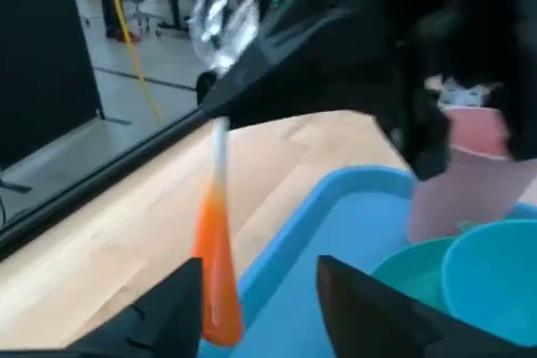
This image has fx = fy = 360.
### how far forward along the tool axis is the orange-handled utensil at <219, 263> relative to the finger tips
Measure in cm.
approx. 1.4cm

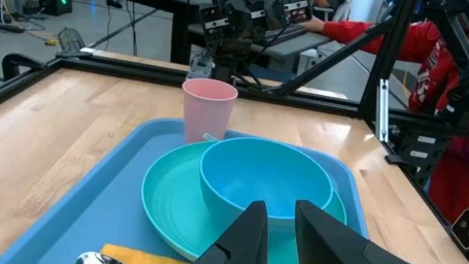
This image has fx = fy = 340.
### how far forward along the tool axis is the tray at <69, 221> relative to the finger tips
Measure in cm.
approx. 22.7cm

